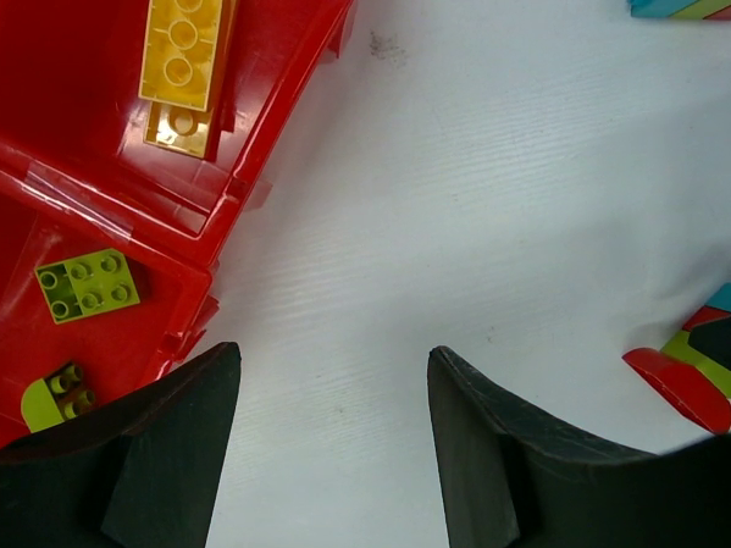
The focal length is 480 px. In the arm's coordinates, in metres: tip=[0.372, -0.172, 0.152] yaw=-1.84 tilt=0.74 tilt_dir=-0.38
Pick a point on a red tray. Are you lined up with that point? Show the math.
Red tray: pixel (64, 182)
Where the gripper would land if lowered vertically: (317, 296)
Offset right in the picture ≈ -0.102 m
Offset up in the picture ≈ 0.057 m
Picture right, in the arm's axes = (cos(yaw), sin(yaw)) = (cos(-1.84), sin(-1.84)) = (-0.266, -0.964)
Picture up, in the arm's axes = (-sin(yaw), cos(yaw)) = (0.964, -0.266)
Move = offset right × picture right + offset up × picture up = -0.102 × (-0.266, -0.964) + 0.057 × (0.964, -0.266) = (0.082, 0.083) m
Goal = tip + move = (0.372, -0.172) + (0.082, 0.083) = (0.454, -0.089) m
Distance to move = √(0.082² + 0.083²) = 0.117 m
Lined up (within 0.02 m)? 0.117 ≥ 0.02, so no
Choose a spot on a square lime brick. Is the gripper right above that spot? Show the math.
Square lime brick: pixel (88, 286)
Where the gripper would land if lowered vertically: (317, 296)
Offset right in the picture ≈ -0.121 m
Offset up in the picture ≈ 0.009 m
Picture right, in the arm's axes = (cos(yaw), sin(yaw)) = (cos(-1.84), sin(-1.84)) = (-0.266, -0.964)
Picture up, in the arm's axes = (-sin(yaw), cos(yaw)) = (0.964, -0.266)
Move = offset right × picture right + offset up × picture up = -0.121 × (-0.266, -0.964) + 0.009 × (0.964, -0.266) = (0.041, 0.114) m
Goal = tip + move = (0.372, -0.172) + (0.041, 0.114) = (0.413, -0.058) m
Distance to move = √(0.041² + 0.114²) = 0.121 m
Lined up (within 0.02 m)? 0.121 ≥ 0.02, so no
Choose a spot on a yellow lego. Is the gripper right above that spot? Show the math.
Yellow lego: pixel (188, 31)
Where the gripper would land if lowered vertically: (317, 296)
Offset right in the picture ≈ -0.059 m
Offset up in the picture ≈ 0.128 m
Picture right, in the arm's axes = (cos(yaw), sin(yaw)) = (cos(-1.84), sin(-1.84)) = (-0.266, -0.964)
Picture up, in the arm's axes = (-sin(yaw), cos(yaw)) = (0.964, -0.266)
Move = offset right × picture right + offset up × picture up = -0.059 × (-0.266, -0.964) + 0.128 × (0.964, -0.266) = (0.139, 0.023) m
Goal = tip + move = (0.372, -0.172) + (0.139, 0.023) = (0.511, -0.149) m
Distance to move = √(0.139² + 0.023²) = 0.141 m
Lined up (within 0.02 m)? 0.141 ≥ 0.02, so no
